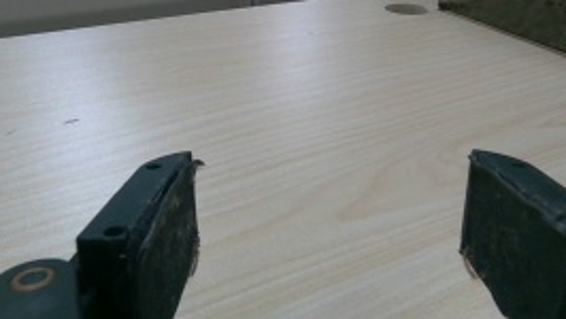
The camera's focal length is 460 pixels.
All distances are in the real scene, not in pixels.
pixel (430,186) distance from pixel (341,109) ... 3.6 inches.
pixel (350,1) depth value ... 22.2 inches.
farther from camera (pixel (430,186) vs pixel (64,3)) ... Pixel (64,3).
